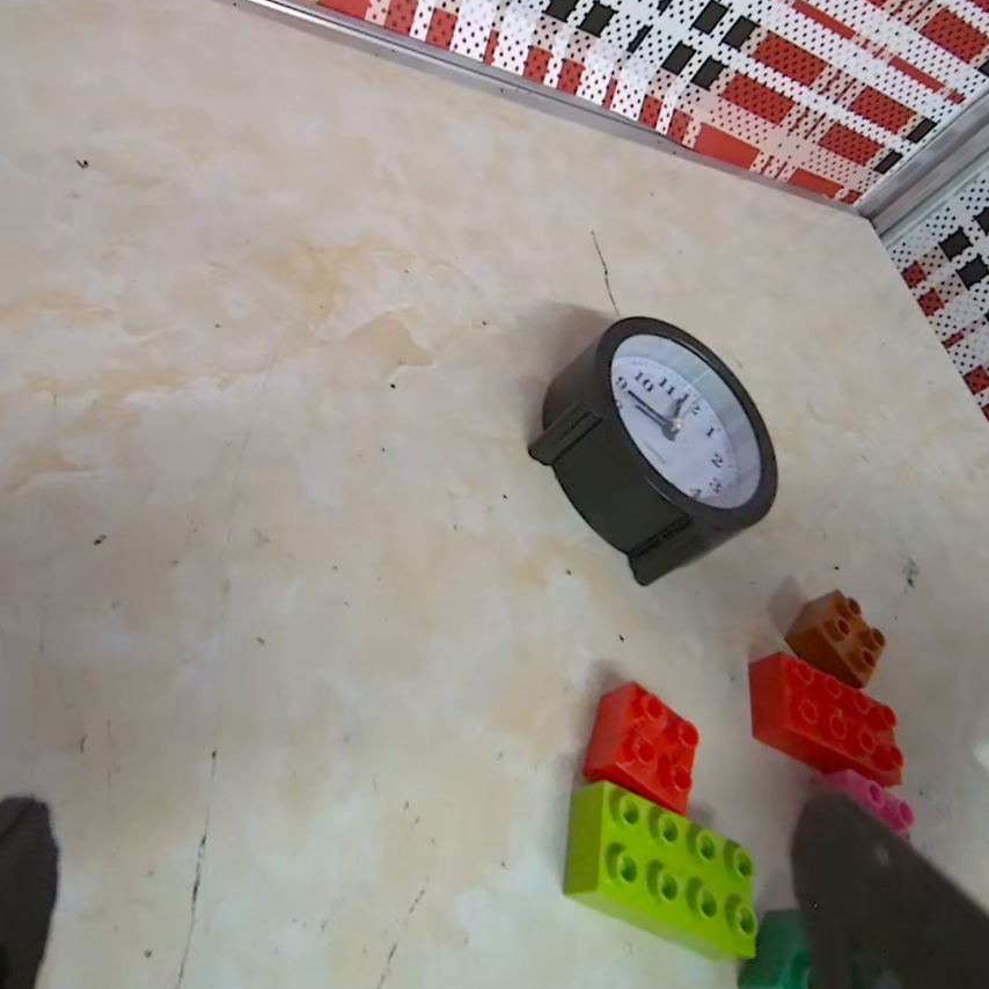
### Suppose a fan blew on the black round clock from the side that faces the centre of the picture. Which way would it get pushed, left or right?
right

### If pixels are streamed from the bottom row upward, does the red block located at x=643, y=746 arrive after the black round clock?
no

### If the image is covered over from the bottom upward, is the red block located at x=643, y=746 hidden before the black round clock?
yes

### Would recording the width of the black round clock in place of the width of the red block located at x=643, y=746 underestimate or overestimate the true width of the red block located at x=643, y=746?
overestimate

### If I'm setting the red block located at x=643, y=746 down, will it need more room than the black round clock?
no

